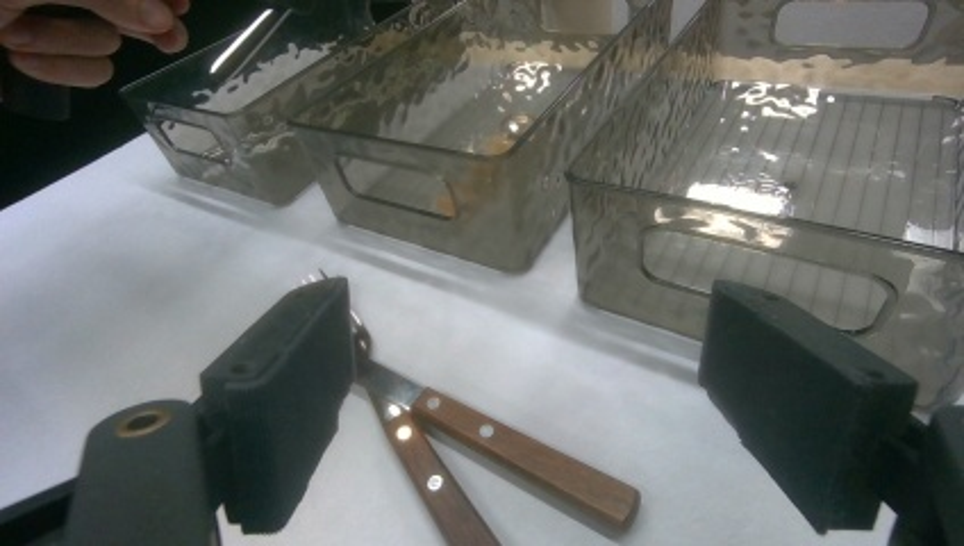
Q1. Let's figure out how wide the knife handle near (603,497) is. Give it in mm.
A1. 14 millimeters

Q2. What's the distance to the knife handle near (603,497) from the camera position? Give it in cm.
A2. 17 centimeters

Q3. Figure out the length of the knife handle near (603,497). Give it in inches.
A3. 4 inches

